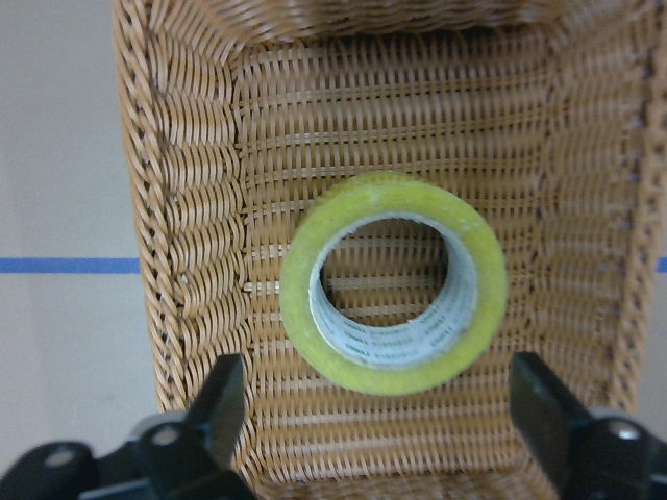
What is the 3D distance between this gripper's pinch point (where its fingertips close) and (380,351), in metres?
0.10

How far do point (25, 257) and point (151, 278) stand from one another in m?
0.11

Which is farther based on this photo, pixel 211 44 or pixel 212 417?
pixel 211 44

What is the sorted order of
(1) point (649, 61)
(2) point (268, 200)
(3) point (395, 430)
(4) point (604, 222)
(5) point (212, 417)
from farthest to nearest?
(3) point (395, 430) > (2) point (268, 200) > (4) point (604, 222) > (1) point (649, 61) > (5) point (212, 417)

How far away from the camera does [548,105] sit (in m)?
0.26

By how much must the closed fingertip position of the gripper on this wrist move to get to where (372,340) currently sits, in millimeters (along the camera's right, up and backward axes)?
(5, -12, -110)

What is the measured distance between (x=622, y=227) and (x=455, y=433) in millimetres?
156

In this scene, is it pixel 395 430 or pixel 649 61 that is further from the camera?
pixel 395 430

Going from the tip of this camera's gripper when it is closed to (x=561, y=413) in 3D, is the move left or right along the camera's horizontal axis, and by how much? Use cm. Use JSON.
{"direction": "right", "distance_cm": 3.9}

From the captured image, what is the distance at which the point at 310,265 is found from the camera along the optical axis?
22.3 cm

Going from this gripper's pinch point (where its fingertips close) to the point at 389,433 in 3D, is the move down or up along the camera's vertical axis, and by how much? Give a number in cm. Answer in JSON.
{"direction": "down", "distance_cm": 7.7}

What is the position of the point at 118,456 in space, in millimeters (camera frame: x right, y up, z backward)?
(-48, -44, -103)

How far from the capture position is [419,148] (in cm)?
26.7

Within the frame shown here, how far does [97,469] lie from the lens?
0.10 m

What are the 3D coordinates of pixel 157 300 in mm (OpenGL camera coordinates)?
(-88, -25, -232)

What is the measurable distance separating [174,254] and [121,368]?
119 mm

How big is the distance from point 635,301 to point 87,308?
30.4 cm

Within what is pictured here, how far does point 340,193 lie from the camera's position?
0.22m

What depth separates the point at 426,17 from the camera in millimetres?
241

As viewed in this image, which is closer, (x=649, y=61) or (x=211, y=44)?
(x=649, y=61)

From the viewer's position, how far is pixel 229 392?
129 millimetres

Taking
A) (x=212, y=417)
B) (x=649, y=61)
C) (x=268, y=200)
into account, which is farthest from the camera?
(x=268, y=200)

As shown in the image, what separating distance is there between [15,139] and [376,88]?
0.20 meters

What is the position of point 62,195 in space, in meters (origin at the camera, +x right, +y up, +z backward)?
(-0.160, 0.030, -0.278)

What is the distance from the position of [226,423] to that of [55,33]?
240mm

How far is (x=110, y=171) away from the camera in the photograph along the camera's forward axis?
275mm

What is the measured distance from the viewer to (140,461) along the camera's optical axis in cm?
9.3
